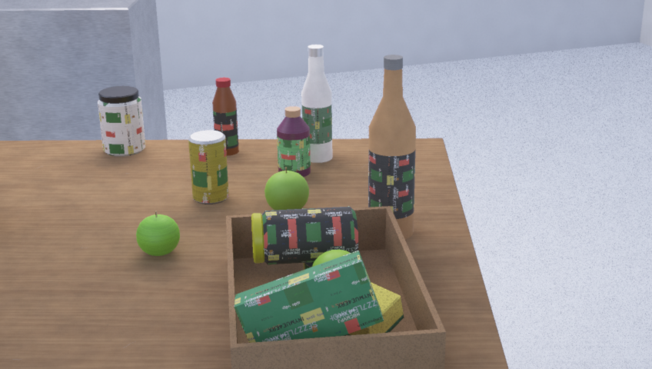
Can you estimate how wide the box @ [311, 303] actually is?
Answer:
The estimated width of the box @ [311, 303] is 8 cm.
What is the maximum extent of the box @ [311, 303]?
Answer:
The physical length of the box @ [311, 303] comes to roughly 16 cm.
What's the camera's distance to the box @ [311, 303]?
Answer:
From the lens, the box @ [311, 303] is about 111 cm away.
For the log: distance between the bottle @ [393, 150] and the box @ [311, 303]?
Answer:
The Euclidean distance from the bottle @ [393, 150] to the box @ [311, 303] measures 41 cm.
